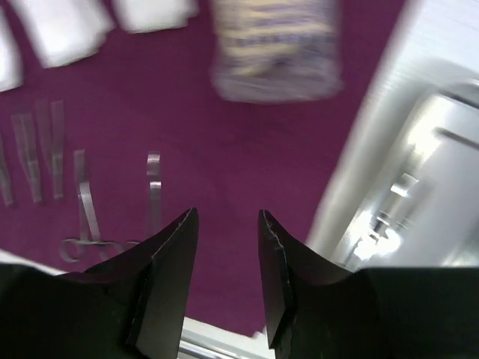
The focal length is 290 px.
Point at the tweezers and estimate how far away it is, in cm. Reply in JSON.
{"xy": [24, 127], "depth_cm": 28.2}
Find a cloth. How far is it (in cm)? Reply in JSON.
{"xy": [138, 15], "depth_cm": 23.4}
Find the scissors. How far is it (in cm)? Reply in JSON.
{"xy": [88, 224], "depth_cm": 30.6}
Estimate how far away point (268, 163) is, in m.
0.269
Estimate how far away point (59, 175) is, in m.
0.293
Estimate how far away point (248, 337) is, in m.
0.328
